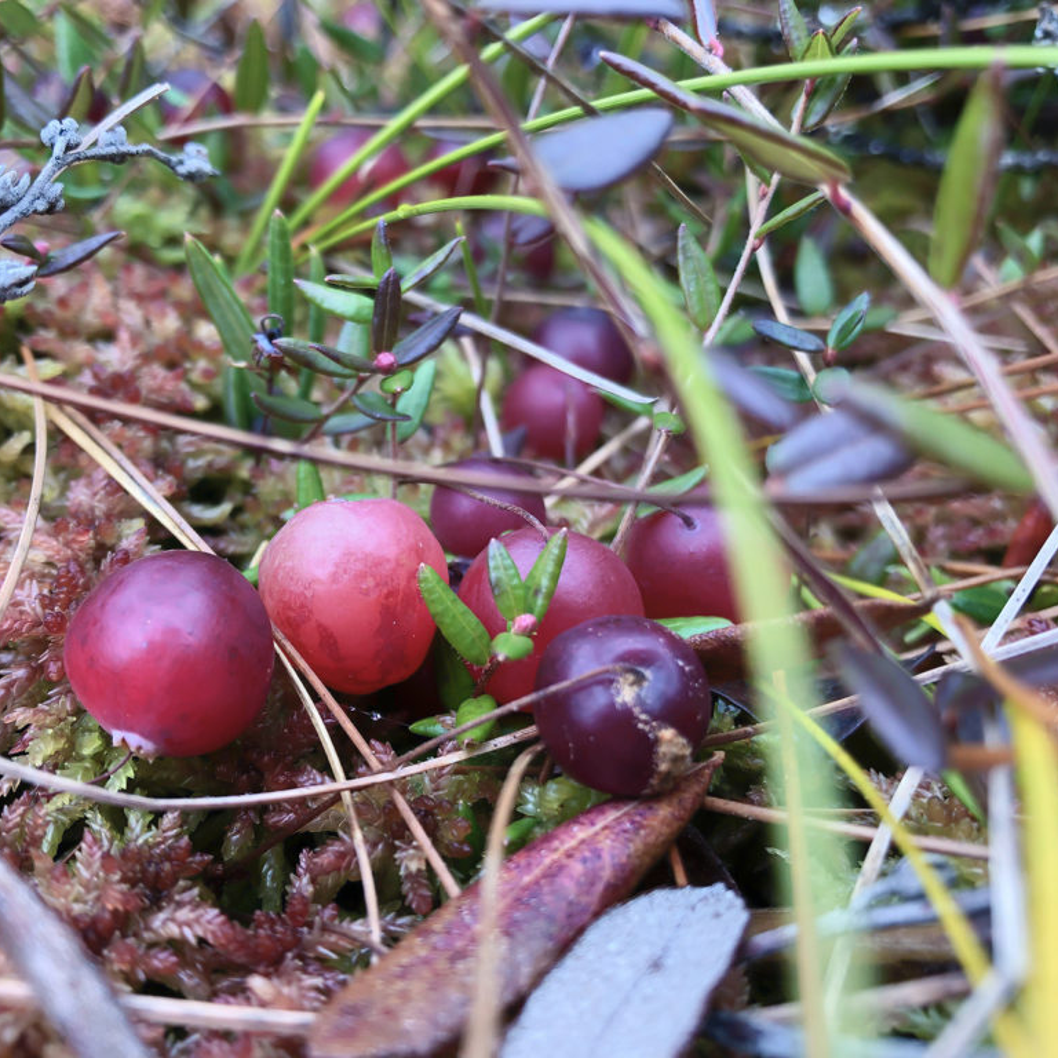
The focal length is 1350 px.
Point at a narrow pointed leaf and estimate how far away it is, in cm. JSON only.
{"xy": [743, 128], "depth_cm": 7.5}
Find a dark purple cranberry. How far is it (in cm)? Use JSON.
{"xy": [624, 706], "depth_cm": 8.0}
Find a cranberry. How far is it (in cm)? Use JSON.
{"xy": [171, 653], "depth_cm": 8.3}
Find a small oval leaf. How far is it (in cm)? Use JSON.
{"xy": [455, 619], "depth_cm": 8.7}
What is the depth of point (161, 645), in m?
0.083
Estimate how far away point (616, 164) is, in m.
0.074
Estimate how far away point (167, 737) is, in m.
0.085
